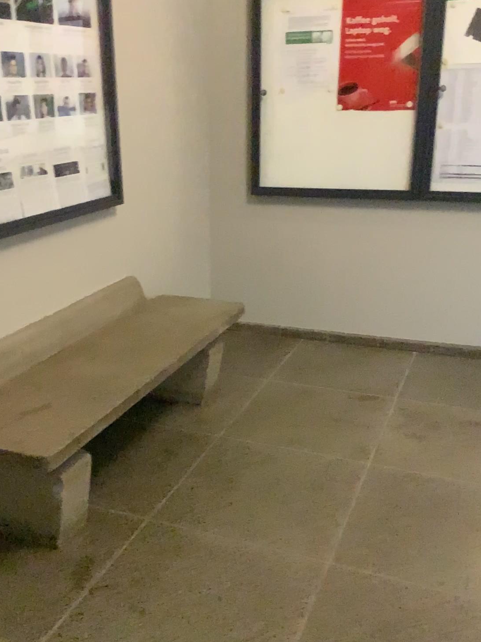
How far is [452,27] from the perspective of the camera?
3.61m

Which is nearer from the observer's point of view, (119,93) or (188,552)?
(188,552)

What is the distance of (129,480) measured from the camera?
2784 mm

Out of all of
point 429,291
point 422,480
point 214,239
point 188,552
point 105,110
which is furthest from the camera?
point 214,239

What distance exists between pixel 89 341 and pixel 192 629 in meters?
1.42

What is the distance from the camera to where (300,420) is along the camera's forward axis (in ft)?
10.8

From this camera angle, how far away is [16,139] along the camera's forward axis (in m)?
2.62

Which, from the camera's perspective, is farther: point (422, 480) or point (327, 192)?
point (327, 192)

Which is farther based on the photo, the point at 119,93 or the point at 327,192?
the point at 327,192

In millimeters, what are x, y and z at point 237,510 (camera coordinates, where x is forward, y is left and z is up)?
(2603, 9, -709)

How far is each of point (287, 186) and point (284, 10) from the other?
0.93 meters

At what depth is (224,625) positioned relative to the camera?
2027 millimetres

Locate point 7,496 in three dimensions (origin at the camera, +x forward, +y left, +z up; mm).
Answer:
(2374, 809, -608)

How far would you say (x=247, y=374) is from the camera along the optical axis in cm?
382

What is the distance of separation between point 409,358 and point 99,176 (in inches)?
79.4

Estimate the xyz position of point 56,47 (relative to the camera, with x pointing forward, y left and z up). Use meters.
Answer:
(2.80, 0.73, 1.08)

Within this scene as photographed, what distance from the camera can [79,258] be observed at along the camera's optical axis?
123 inches

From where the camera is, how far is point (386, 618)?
2063mm

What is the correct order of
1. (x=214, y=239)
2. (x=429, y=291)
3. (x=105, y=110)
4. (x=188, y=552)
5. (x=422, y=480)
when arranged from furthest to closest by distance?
(x=214, y=239) > (x=429, y=291) > (x=105, y=110) > (x=422, y=480) > (x=188, y=552)

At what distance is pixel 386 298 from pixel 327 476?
1.59 meters

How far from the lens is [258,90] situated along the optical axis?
159 inches

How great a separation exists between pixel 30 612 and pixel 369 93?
304 centimetres

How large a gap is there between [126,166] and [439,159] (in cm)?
166
